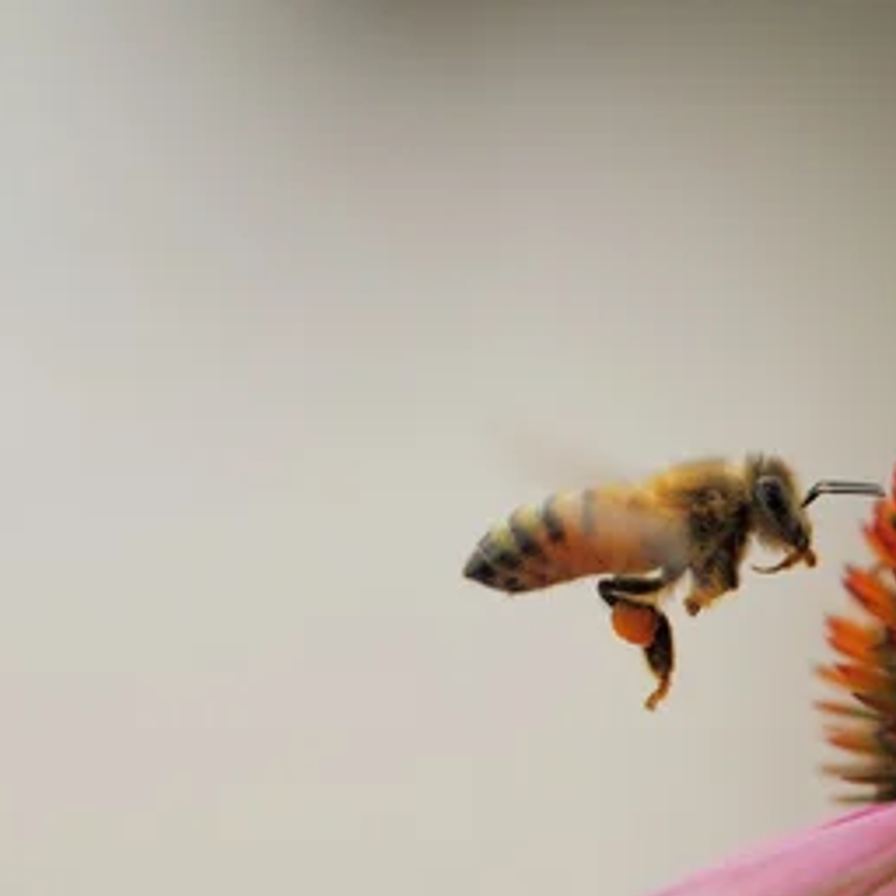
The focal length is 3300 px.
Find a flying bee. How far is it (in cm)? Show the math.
Location: (659, 544)
Opposite edges: (470, 579), (883, 495)
Span in pixels = √((883 - 470)² + (579 - 495)²) = 421 px
Physical span ≈ 1.5 cm
Distance = focal length × physical span / span in pixels = 3300 × 1.5 / 421 = 11.8 cm
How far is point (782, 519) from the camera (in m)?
0.119
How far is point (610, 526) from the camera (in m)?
0.116
